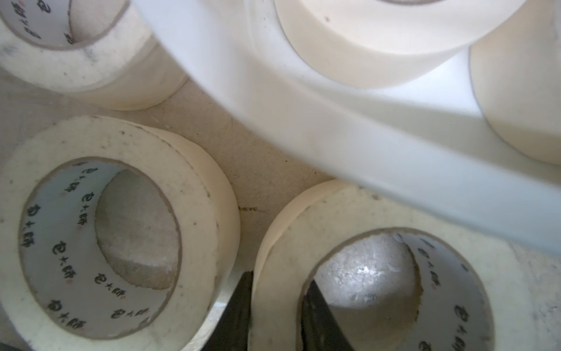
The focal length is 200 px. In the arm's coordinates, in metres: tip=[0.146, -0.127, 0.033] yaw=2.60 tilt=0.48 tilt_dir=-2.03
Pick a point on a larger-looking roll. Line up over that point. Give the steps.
Larger-looking roll: pixel (115, 71)
Where the gripper would land: (278, 283)
Gap right in the image ≈ -0.074 m
Gap up in the image ≈ 0.094 m
Image right, in the arm's axes = (cos(yaw), sin(yaw)) = (cos(2.60), sin(2.60)) = (-0.857, 0.516)
Image up, in the arm's axes = (-sin(yaw), cos(yaw)) = (-0.516, -0.857)
Move = gap right · image right + gap up · image up = -0.074 · (-0.857, 0.516) + 0.094 · (-0.516, -0.857) = (0.015, -0.119) m
Goal = tip + move = (0.146, -0.127) + (0.015, -0.119) = (0.161, -0.246) m
Distance to move = √(0.015² + (-0.119)²) = 0.120 m
Lined up before moving (within 0.02 m)? 0.120 ≥ 0.02, so no
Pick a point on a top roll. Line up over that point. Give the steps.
Top roll: pixel (371, 43)
Where the gripper would land: (278, 283)
Gap right in the image ≈ 0.038 m
Gap up in the image ≈ 0.098 m
Image right, in the arm's axes = (cos(yaw), sin(yaw)) = (cos(2.60), sin(2.60)) = (-0.857, 0.516)
Image up, in the arm's axes = (-sin(yaw), cos(yaw)) = (-0.516, -0.857)
Move = gap right · image right + gap up · image up = 0.038 · (-0.857, 0.516) + 0.098 · (-0.516, -0.857) = (-0.083, -0.064) m
Goal = tip + move = (0.146, -0.127) + (-0.083, -0.064) = (0.063, -0.191) m
Distance to move = √((-0.083)² + (-0.064)²) = 0.105 m
Lined up before moving (within 0.02 m)? 0.105 ≥ 0.02, so no
